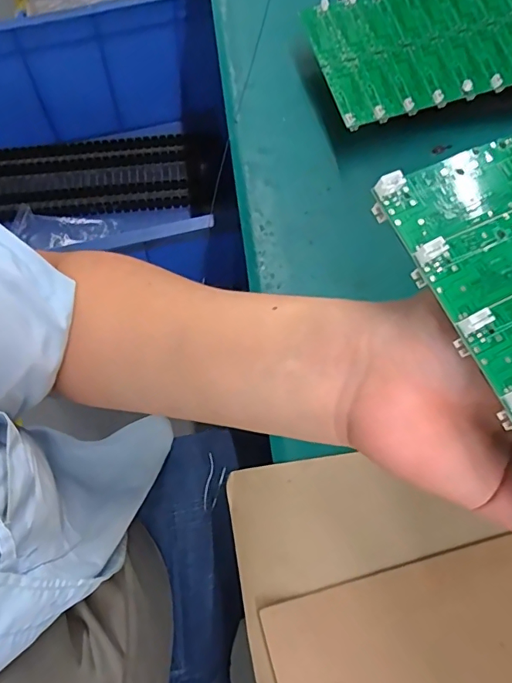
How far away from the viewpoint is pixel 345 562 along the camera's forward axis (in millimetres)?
349

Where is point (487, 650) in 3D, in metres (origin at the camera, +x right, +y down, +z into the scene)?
(0.159, 0.217, 0.339)

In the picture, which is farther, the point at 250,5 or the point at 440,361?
the point at 250,5

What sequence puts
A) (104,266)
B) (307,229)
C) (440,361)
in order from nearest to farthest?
(440,361) < (104,266) < (307,229)

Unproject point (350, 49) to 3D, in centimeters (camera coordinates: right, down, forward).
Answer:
(8.2, -26.2, 46.5)

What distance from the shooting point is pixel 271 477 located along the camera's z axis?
37.1 centimetres

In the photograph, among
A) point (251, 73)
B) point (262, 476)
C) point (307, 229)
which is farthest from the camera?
point (251, 73)

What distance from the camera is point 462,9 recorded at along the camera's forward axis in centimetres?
48.5

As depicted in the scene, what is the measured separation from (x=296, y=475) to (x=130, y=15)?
74.0 centimetres

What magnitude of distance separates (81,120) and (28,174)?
0.141 m

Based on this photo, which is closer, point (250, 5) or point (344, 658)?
point (344, 658)

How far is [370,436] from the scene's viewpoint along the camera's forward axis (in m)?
0.193

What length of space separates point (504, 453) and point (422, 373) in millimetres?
48

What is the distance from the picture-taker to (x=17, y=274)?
0.257 meters

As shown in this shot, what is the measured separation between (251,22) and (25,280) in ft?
1.311

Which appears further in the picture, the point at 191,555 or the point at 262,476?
the point at 191,555

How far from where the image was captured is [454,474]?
193 mm

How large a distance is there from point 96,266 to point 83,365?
68 millimetres

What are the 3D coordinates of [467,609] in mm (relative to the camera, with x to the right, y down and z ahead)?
(149, 193, 349)

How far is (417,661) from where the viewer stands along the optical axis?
1.104 ft

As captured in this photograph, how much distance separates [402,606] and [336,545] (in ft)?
0.206

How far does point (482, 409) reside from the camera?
19.6cm

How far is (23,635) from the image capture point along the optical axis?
7.82 inches
